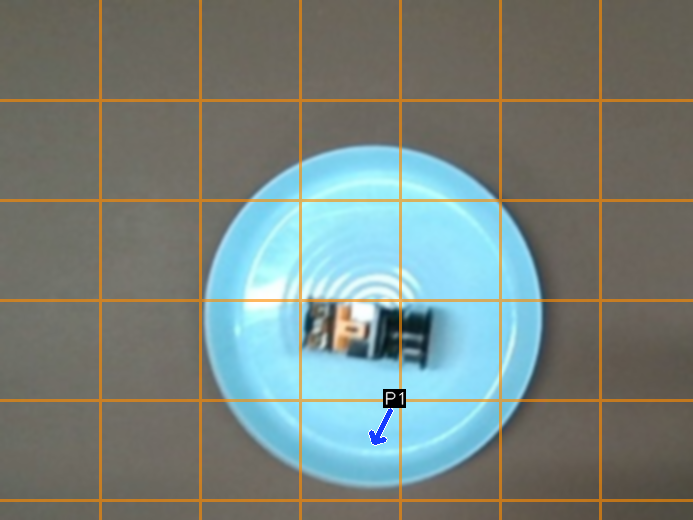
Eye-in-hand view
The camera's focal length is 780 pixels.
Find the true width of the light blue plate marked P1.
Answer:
188 millimetres
